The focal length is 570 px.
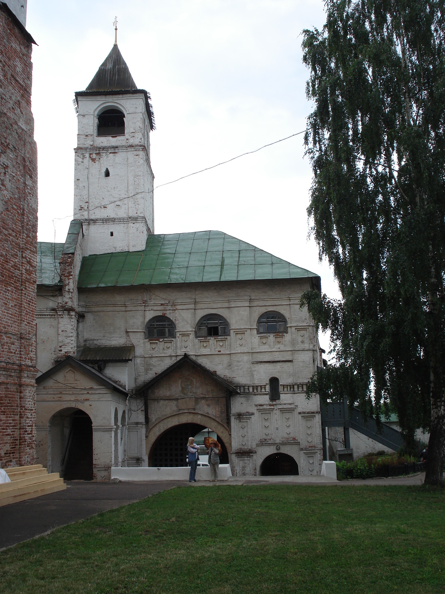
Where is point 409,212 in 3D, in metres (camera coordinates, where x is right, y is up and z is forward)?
(4.64, 2.10, 14.15)

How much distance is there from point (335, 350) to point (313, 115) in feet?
21.5

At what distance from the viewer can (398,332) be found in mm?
13445

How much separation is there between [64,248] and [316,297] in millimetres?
11987

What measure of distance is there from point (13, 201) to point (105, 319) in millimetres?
10042

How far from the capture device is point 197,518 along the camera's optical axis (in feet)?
30.4

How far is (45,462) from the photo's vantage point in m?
19.2

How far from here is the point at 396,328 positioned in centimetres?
1345

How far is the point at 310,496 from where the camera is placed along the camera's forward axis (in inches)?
475

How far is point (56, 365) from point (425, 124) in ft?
45.6

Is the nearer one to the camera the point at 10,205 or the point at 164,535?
the point at 164,535

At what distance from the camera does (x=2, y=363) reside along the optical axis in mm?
12719

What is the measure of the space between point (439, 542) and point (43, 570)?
4934mm

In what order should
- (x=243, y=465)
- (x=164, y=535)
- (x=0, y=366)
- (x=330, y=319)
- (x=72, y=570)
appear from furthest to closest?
(x=243, y=465)
(x=330, y=319)
(x=0, y=366)
(x=164, y=535)
(x=72, y=570)

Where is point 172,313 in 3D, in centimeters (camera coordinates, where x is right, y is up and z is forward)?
(-204, -69, 2330)

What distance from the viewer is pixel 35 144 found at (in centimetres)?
1524

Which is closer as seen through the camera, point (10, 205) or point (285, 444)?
point (10, 205)

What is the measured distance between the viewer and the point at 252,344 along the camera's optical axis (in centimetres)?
2270

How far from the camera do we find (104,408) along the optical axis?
19469 mm

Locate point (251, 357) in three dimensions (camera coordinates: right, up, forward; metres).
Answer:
(1.15, -2.39, 22.56)

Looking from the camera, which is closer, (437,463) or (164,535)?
(164,535)

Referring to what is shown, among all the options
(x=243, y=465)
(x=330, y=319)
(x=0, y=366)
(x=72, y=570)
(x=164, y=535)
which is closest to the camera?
(x=72, y=570)

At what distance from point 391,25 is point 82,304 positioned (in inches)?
600
